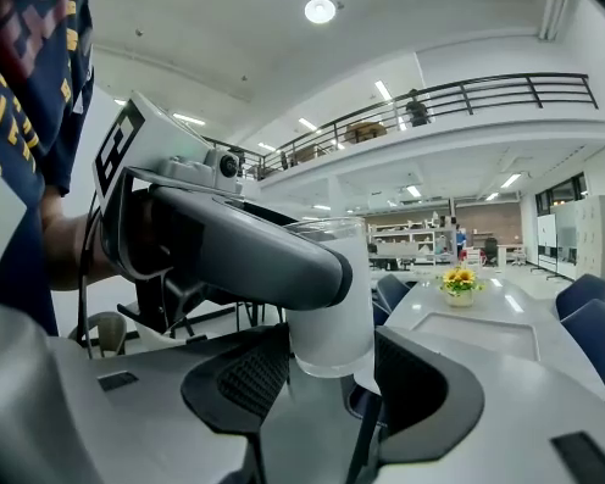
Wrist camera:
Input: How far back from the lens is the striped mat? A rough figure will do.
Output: No striped mat in this image
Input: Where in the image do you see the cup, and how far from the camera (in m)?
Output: (332, 337), 0.1 meters
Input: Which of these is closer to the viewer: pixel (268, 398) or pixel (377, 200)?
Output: Pixel (268, 398)
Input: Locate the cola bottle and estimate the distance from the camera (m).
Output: Cola bottle not found
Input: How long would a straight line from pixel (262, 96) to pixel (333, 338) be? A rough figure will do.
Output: 6.0 meters
